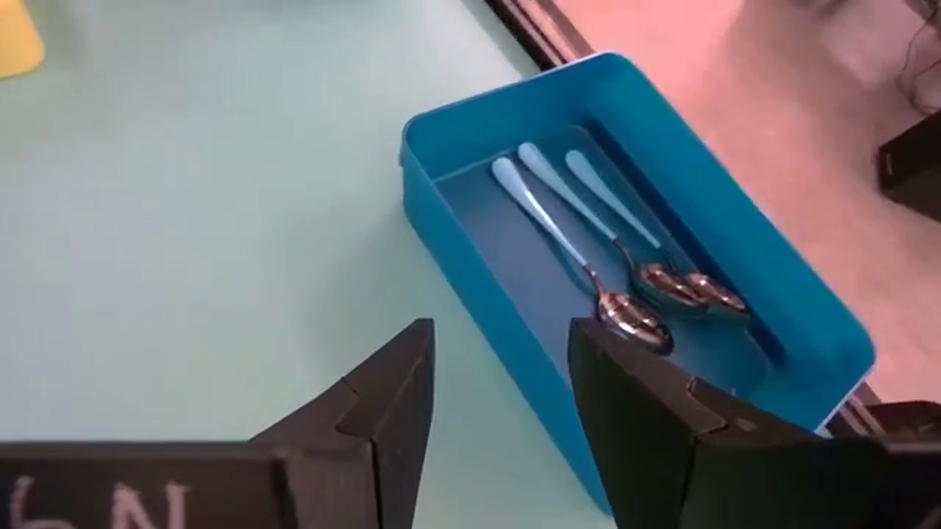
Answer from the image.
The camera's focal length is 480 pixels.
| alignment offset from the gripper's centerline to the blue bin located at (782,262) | Right: 18.9 cm; down: 5.2 cm |
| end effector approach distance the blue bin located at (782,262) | 18.6 cm |
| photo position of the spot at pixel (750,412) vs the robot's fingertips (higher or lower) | Lower |
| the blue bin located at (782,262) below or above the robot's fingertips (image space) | Above |
